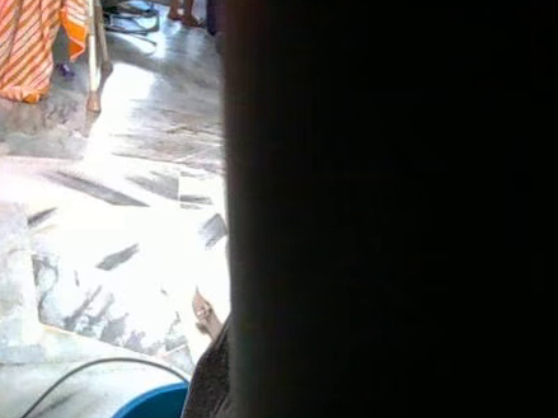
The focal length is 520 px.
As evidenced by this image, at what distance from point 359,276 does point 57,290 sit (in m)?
1.260

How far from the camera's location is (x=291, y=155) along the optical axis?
62mm

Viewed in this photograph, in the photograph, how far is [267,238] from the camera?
0.064m

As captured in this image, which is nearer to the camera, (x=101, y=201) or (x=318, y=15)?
(x=318, y=15)

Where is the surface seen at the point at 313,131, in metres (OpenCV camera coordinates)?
(0.004, -0.009, 0.061)

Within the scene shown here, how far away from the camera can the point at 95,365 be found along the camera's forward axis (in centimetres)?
103.6

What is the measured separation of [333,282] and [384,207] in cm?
1.1

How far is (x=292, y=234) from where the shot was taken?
2.50 inches

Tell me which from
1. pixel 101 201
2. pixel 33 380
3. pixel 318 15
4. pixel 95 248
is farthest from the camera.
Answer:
pixel 101 201

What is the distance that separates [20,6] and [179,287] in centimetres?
134.1

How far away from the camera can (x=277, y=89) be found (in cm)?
6.1

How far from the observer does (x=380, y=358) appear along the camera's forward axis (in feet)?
0.213

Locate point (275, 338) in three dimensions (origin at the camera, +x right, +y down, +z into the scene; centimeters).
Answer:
(0.0, 1.7, 6.7)

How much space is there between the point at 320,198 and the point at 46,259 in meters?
1.352

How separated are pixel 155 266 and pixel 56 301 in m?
0.265

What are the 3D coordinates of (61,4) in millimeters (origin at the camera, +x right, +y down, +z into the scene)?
(-822, -774, 1984)

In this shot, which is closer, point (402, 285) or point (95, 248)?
point (402, 285)

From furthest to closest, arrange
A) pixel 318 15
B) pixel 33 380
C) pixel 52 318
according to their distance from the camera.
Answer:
pixel 52 318, pixel 33 380, pixel 318 15

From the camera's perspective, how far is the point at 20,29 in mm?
1967

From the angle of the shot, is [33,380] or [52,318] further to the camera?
[52,318]

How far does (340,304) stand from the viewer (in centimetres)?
6.4

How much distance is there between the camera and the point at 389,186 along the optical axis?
0.197ft
